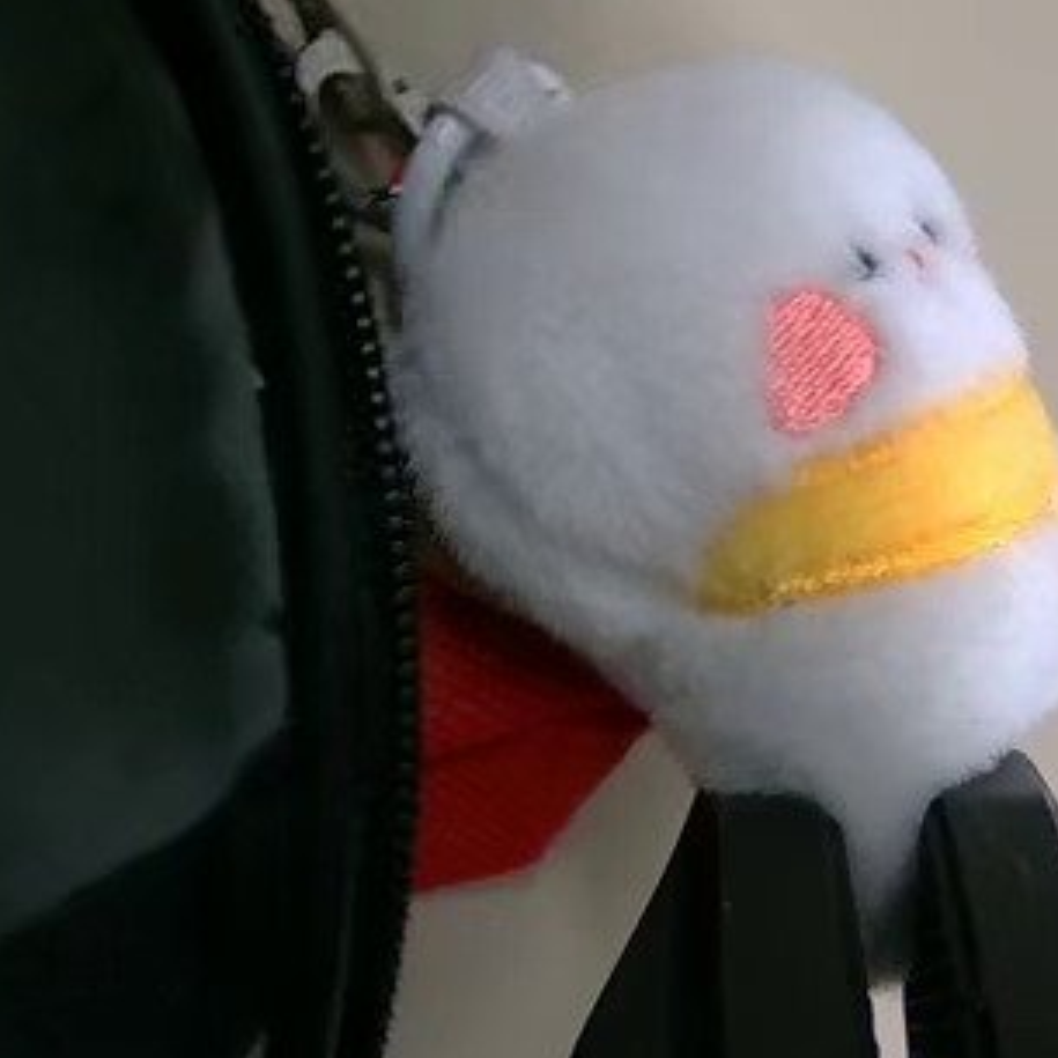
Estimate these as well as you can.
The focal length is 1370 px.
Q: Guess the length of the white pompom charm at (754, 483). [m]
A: about 0.055 m
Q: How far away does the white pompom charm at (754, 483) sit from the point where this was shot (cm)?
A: about 8.1 cm
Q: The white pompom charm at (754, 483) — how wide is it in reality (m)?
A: about 0.037 m
